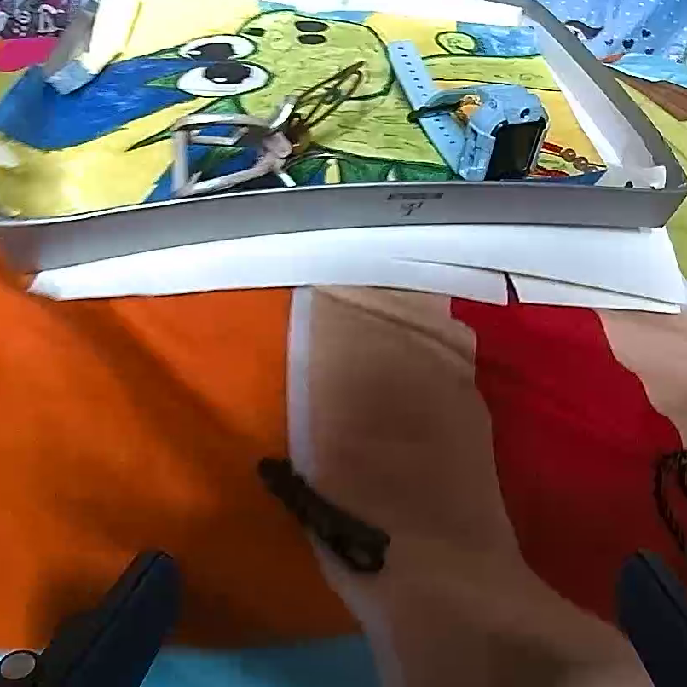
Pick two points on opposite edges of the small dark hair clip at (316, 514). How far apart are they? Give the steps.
Real size ≈ 5.6 cm
Edges: (258, 470), (384, 564)
Size in the image = √((384 - 258)² + (564 - 470)²) = 157 px
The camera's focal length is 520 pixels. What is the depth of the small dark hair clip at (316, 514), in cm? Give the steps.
Depth = focal length × real size / size in the image = 520 × 5.6 / 157 = 18.5 cm
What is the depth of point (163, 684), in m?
0.107
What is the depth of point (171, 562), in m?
0.101
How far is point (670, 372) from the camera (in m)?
0.263
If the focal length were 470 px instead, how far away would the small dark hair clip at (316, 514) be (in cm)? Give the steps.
Depth = focal length × real size / size in the image = 470 × 5.6 / 157 = 16.8 cm
